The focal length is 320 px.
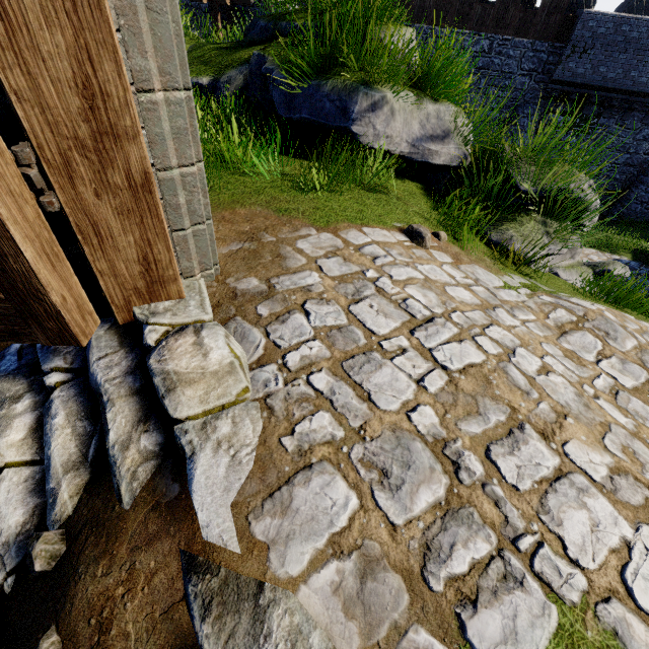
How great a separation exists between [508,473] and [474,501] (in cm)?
27

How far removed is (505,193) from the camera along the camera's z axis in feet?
15.0

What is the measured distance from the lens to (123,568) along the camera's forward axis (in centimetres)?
125

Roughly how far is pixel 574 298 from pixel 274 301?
3392mm

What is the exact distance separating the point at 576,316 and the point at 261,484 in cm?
326

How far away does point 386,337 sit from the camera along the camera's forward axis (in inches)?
84.4

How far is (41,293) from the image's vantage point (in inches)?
59.2

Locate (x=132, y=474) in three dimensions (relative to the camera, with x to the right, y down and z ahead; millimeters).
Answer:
(-911, 709, 1538)

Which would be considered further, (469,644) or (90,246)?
(90,246)

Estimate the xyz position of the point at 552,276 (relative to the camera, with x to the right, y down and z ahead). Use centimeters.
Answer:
(352, -74, 501)

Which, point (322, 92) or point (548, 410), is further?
point (322, 92)

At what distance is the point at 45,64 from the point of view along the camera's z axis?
3.91ft

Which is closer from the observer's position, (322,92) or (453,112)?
(322,92)

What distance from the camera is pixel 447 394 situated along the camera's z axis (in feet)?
6.11

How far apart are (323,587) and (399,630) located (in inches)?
11.5

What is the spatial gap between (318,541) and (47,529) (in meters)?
1.32

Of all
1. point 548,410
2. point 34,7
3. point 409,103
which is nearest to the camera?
point 34,7

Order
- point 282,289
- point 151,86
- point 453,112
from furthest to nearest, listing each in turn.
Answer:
point 453,112
point 282,289
point 151,86

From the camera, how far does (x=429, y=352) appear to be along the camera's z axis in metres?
2.09

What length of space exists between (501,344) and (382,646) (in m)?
1.86

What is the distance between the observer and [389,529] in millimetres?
1345

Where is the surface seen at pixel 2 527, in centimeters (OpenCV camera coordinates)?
(-157, 99, 158)

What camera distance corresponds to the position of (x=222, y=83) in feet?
16.7
